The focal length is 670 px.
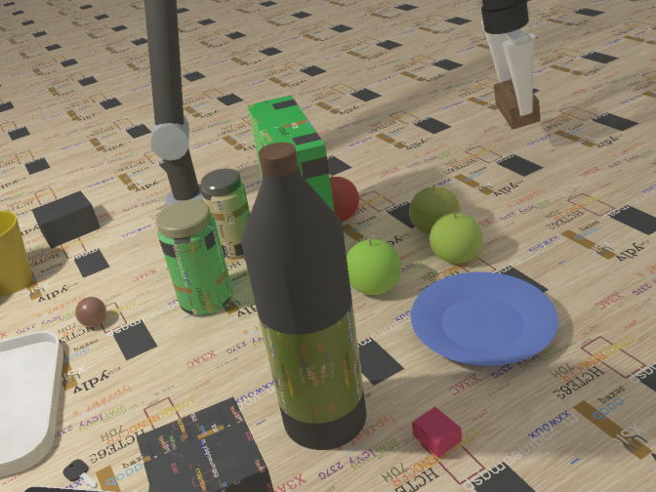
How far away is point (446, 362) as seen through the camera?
747 millimetres

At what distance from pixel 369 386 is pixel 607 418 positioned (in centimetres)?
23.6

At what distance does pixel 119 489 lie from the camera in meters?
0.654

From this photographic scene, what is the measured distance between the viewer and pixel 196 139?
52.37 inches

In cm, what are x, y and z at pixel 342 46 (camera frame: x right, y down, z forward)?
(3.5, -50.3, 168.5)

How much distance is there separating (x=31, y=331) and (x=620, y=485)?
71.8 centimetres

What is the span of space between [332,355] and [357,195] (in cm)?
42.5

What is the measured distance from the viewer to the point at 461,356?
0.733m

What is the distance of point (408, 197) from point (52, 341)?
557 mm

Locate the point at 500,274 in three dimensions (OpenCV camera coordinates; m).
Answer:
(0.213, 0.036, 0.838)

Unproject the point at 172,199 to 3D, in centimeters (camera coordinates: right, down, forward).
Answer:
(-25.0, -7.5, 106.1)

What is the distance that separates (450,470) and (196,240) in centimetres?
38.5

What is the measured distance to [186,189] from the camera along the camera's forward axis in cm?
104.4

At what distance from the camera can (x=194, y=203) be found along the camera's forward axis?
2.723 feet

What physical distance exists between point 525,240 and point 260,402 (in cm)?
42.8

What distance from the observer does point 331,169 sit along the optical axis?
3.784 ft

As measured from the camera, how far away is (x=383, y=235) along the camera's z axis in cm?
96.7

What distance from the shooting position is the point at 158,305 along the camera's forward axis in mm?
895
